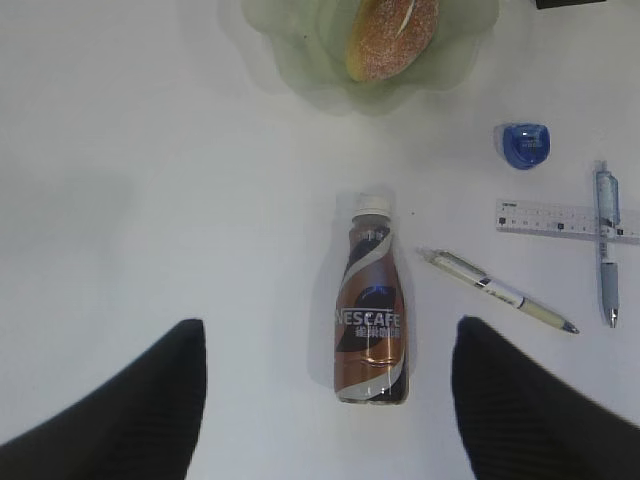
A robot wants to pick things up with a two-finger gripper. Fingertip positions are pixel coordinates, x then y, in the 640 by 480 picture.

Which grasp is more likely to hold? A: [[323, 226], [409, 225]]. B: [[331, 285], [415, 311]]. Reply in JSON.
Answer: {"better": "B", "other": "off_balance"}

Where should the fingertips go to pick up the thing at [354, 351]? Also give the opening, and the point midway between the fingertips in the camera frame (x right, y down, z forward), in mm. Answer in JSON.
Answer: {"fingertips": [[322, 293], [415, 294]], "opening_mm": 76, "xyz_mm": [40, 58, 404]}

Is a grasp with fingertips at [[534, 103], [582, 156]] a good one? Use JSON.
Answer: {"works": false, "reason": "misses"}

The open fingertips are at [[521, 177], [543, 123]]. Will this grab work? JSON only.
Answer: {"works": true}

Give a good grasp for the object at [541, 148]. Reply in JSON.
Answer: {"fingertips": [[499, 118], [546, 173]]}

